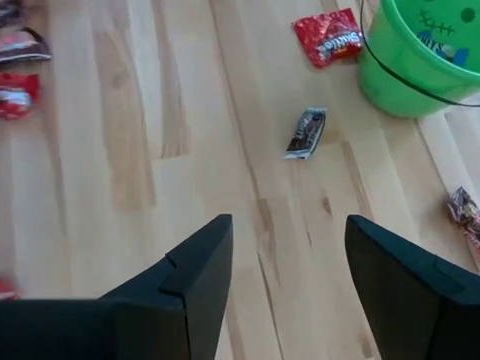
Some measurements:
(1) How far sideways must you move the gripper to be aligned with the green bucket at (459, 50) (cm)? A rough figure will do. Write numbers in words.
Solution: Twenty-one centimetres right
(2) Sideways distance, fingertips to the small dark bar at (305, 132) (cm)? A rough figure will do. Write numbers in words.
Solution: Three centimetres right
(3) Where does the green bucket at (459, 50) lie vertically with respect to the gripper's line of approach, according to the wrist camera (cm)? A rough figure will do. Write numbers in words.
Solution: Six centimetres up
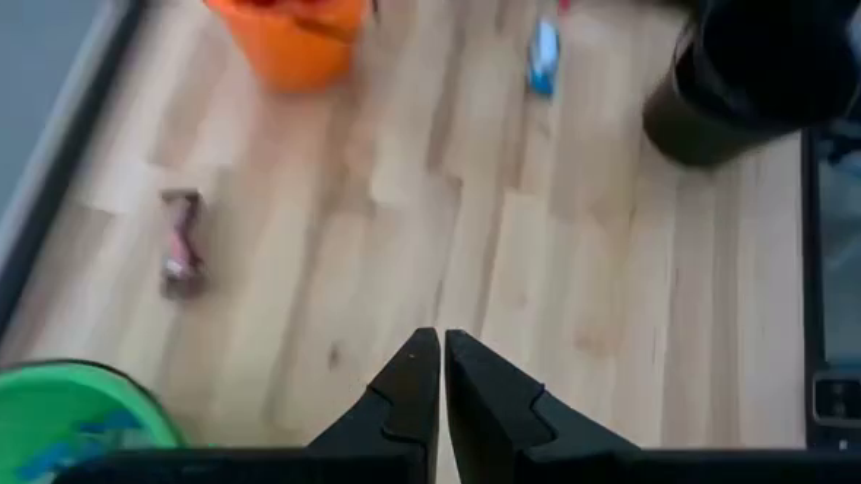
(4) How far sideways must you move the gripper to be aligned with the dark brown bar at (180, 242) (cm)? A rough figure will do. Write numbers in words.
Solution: Twenty centimetres left
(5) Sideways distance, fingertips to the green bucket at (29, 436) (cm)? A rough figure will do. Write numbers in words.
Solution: Twenty-seven centimetres left
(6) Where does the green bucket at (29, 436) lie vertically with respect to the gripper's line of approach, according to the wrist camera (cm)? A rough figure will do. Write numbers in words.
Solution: Seventeen centimetres down
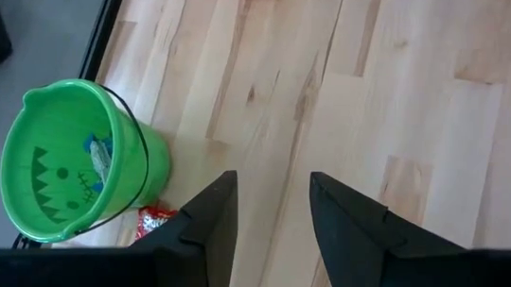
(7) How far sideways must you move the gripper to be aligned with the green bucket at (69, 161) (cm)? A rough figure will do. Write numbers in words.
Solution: Twenty-four centimetres left
